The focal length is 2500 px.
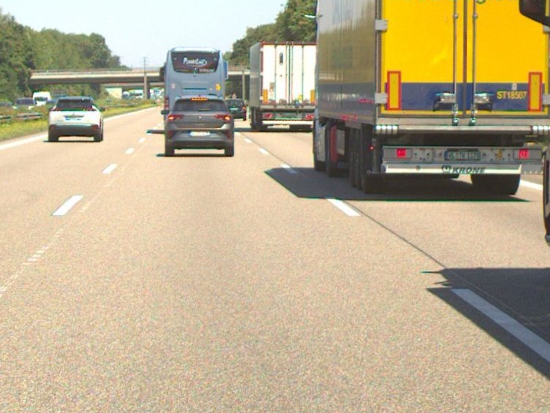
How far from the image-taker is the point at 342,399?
1257 centimetres

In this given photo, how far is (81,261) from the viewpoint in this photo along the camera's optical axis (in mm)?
22568

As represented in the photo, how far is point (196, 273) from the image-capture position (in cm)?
2120

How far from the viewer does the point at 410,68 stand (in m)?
34.3

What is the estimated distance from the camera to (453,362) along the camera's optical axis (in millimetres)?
14356

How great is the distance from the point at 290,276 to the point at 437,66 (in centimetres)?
1439

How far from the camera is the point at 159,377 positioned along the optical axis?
532 inches

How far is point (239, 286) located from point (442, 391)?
22.7 ft

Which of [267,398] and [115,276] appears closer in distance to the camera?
[267,398]

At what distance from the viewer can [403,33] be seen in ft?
113

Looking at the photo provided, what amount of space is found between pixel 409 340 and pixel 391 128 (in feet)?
70.7

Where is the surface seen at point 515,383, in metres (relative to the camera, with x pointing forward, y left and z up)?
(13.39, -1.28, -0.93)

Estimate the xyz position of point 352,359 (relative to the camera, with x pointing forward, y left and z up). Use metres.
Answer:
(14.40, -0.44, -0.87)

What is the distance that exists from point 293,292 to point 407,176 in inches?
726

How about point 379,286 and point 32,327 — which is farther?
point 379,286

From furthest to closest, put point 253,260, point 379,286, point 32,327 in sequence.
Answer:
point 253,260, point 379,286, point 32,327

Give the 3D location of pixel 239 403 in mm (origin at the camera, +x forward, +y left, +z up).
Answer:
(12459, 178, -968)

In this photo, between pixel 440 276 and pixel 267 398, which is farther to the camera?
pixel 440 276

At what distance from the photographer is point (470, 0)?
34687 mm

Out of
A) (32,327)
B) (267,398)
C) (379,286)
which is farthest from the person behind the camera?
(379,286)

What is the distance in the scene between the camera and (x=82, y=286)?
19.5 metres

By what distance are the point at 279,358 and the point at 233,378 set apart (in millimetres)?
1052

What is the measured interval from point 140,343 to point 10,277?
516 cm
